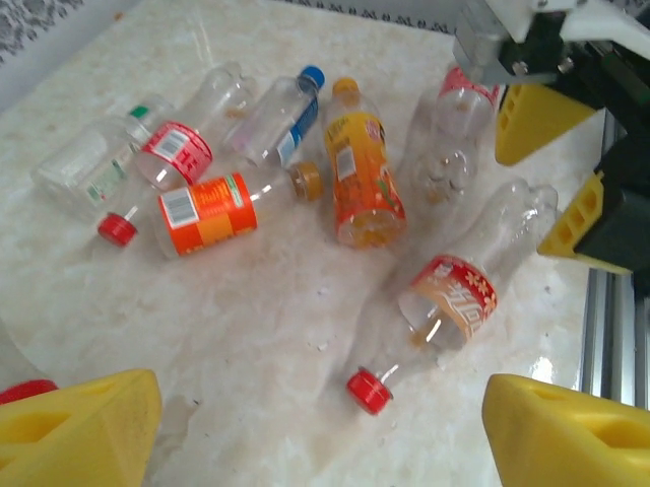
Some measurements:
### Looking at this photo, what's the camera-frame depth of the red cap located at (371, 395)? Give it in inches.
approximately 10.7in

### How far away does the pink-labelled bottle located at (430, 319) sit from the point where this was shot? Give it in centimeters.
approximately 29.3cm

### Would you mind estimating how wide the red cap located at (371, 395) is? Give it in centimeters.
approximately 2.9cm

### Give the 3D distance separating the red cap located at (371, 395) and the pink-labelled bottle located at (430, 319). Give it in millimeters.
approximately 70mm

